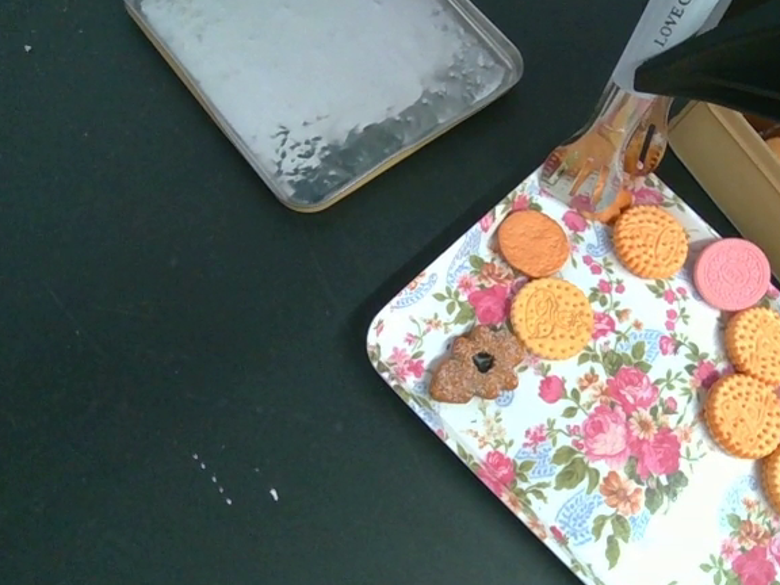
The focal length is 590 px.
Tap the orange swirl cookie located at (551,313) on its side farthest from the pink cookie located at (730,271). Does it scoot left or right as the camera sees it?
Right.
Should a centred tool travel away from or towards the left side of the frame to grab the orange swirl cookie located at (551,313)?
Away from.
